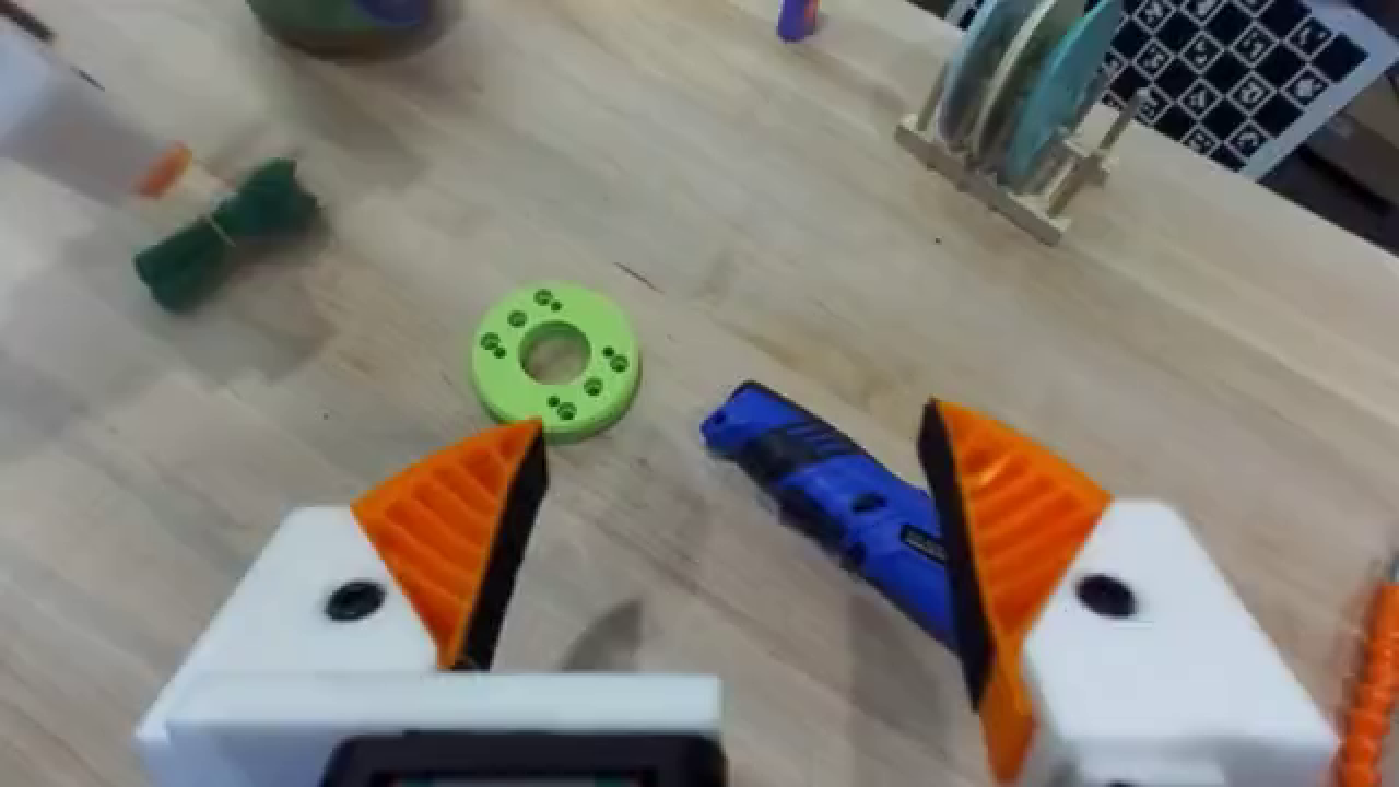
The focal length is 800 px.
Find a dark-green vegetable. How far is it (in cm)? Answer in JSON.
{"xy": [226, 230], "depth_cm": 43.4}
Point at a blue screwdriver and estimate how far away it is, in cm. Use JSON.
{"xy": [820, 482], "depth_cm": 36.7}
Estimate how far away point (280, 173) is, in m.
0.442
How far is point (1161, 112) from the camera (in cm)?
139.5
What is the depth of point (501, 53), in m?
0.537
